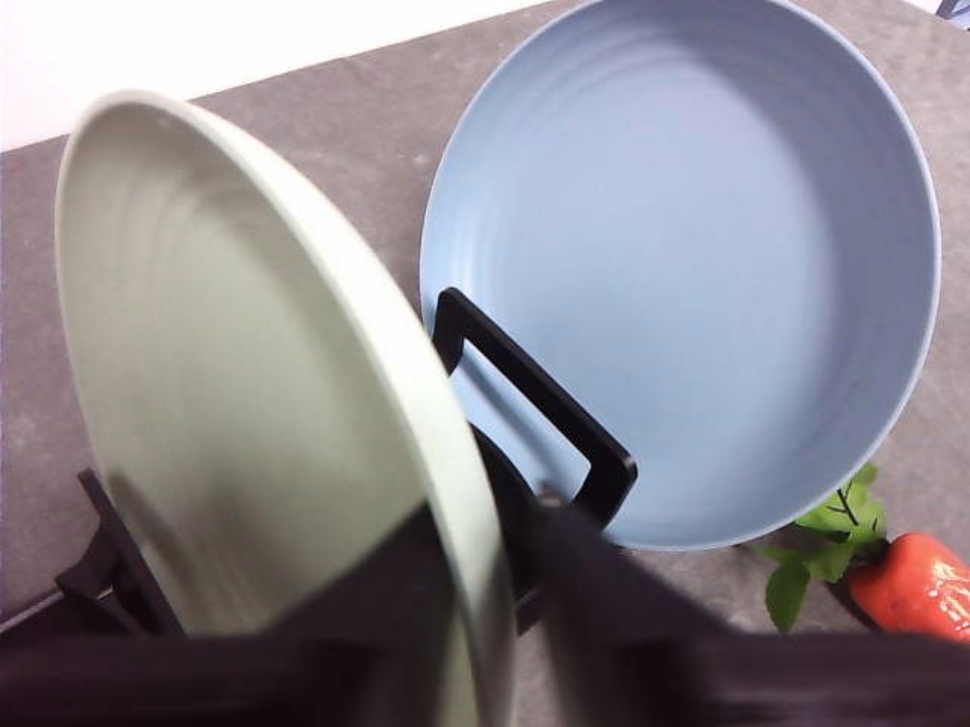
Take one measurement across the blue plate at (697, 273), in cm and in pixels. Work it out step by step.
True span ≈ 20.1 cm
Edge pixels: (520, 47), (872, 452)
Span in pixels = √((872 − 520)² + (452 − 47)²) = 537 px
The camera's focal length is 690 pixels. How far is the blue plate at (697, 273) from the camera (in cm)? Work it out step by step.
Distance from the camera = focal length × true span / span in pixels = 690 × 20.1 / 537 = 25.8 cm
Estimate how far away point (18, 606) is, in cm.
26.0
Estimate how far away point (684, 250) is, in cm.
26.6
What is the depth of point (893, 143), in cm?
20.1
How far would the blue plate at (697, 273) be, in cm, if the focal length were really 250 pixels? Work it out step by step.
Distance from the camera = focal length × true span / span in pixels = 250 × 20.1 / 537 = 9.4 cm
